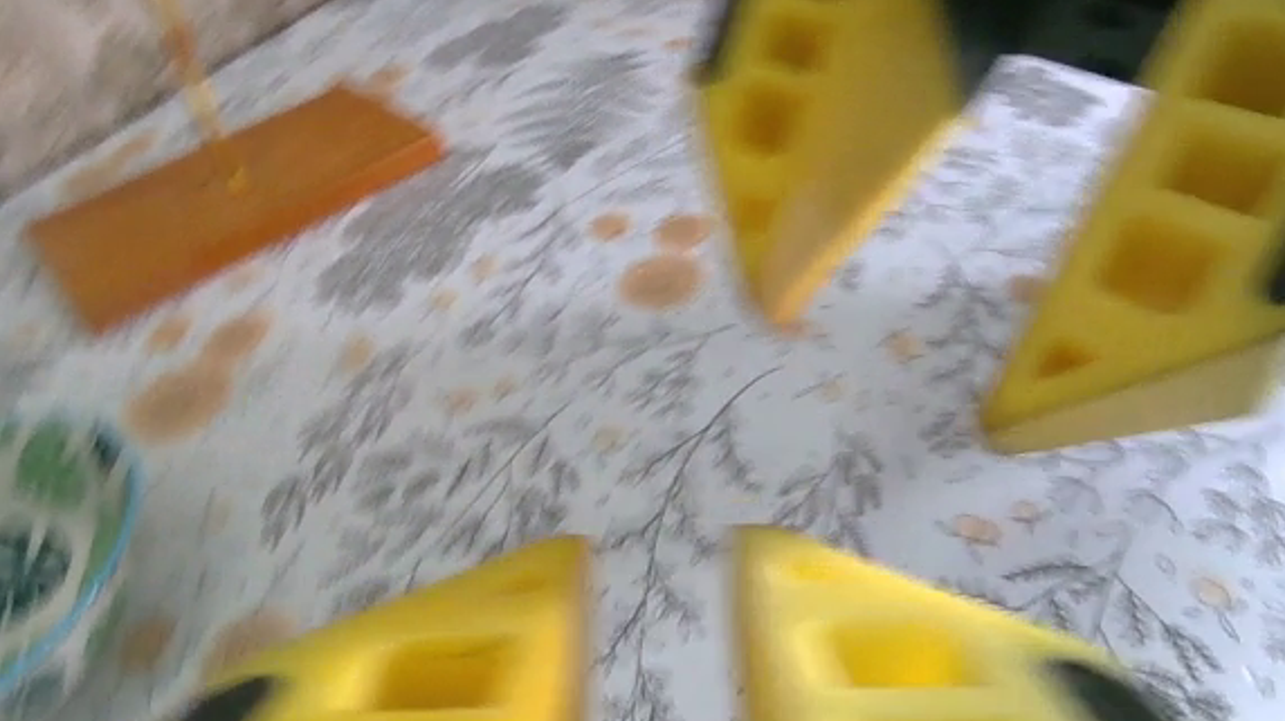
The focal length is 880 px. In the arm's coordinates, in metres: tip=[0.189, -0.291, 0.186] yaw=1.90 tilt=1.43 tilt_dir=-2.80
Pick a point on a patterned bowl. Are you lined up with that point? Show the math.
Patterned bowl: pixel (25, 499)
Going straight down, the gripper lands: below the picture
Offset right in the picture ≈ -0.239 m
Offset up in the picture ≈ 0.144 m
Picture right, in the arm's axes = (cos(yaw), sin(yaw)) = (cos(1.90), sin(1.90)) = (-0.323, 0.946)
Picture up, in the arm's axes = (-sin(yaw), cos(yaw)) = (-0.946, -0.323)
Move = offset right × picture right + offset up × picture up = -0.239 × (-0.323, 0.946) + 0.144 × (-0.946, -0.323) = (-0.059, -0.273) m
Goal = tip + move = (0.189, -0.291) + (-0.059, -0.273) = (0.130, -0.564) m
Length of the move = √((-0.059)² + (-0.273)²) = 0.279 m
Lined up (within 0.02 m)? 0.279 ≥ 0.02, so no
